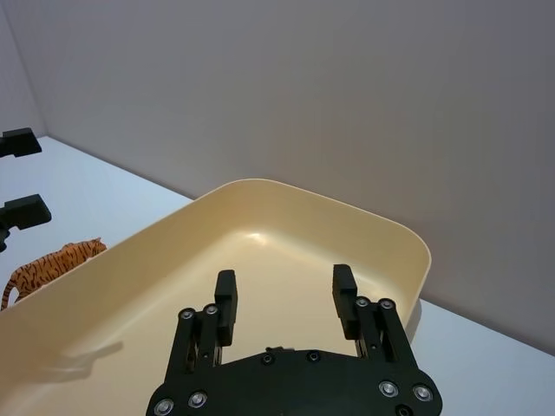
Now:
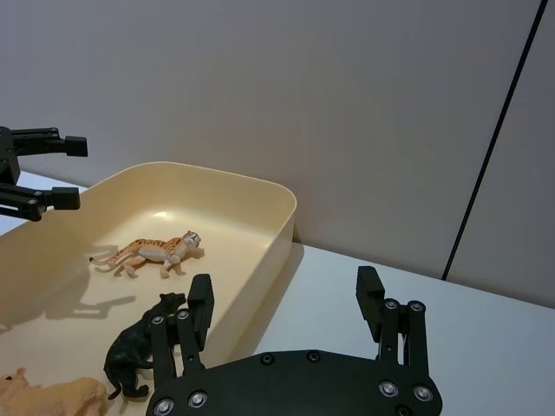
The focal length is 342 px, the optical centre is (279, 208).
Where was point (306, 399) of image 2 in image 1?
on the gripper
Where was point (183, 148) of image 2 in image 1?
[287, 167]
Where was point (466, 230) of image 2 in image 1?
out of view
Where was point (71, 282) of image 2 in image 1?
[157, 311]
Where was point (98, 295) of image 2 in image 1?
hidden
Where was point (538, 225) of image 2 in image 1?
out of view
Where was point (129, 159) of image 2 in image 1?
[223, 172]
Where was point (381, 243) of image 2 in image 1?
[533, 314]
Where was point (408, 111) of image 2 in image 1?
out of view
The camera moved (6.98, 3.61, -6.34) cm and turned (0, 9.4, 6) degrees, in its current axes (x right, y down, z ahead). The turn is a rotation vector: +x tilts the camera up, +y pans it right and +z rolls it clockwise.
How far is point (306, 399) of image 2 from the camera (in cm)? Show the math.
In image 1: it moves with the camera, so can't triangulate
Depth by eye ≈ 10.0 cm
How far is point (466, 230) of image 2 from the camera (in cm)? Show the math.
In image 1: out of view, so can't triangulate
Depth by eye ≈ 37.9 cm
